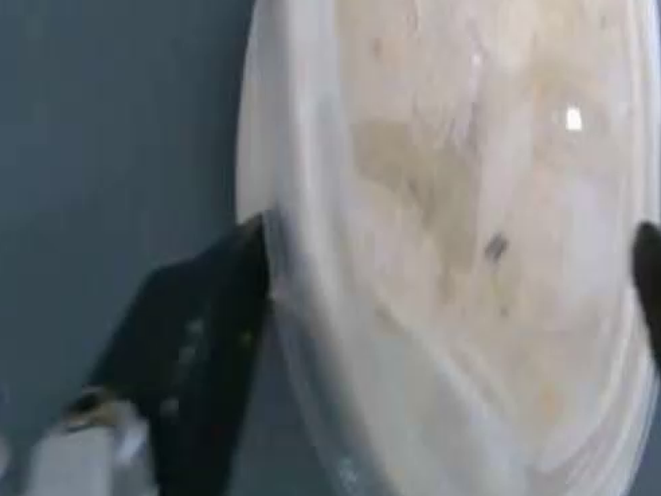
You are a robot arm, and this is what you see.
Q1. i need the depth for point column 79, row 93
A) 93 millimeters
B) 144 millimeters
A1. B)

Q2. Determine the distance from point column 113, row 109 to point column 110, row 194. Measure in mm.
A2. 15 millimeters

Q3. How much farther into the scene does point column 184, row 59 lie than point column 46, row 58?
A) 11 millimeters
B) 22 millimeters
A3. B)

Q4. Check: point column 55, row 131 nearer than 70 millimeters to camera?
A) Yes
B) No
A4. B)

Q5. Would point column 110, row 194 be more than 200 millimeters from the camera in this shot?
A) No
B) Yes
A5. A)

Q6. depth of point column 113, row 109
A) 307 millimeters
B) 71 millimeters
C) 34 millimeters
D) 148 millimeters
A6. D)

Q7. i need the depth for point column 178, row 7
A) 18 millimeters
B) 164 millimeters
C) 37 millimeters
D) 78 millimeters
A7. B)

